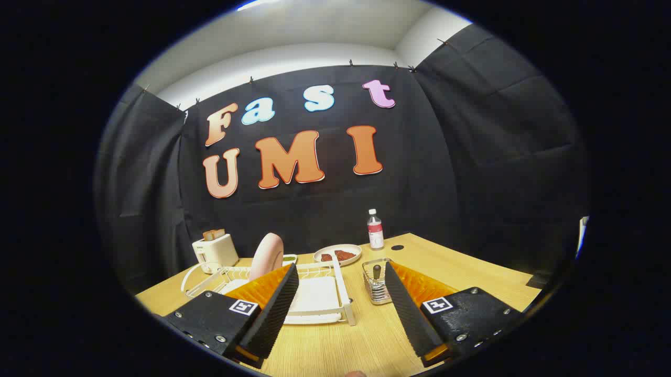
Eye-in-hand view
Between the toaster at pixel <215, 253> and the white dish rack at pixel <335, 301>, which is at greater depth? the toaster
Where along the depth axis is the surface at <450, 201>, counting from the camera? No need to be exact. 896 mm
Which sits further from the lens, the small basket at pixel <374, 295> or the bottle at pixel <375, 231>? the bottle
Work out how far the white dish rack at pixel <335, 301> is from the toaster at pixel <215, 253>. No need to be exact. 507 mm
